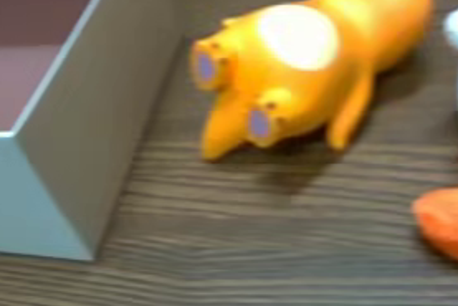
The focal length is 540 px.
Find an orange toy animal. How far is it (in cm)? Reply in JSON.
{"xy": [290, 63], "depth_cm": 24.5}
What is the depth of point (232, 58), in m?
0.255
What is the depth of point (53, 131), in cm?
23.4
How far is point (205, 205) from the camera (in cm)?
28.4
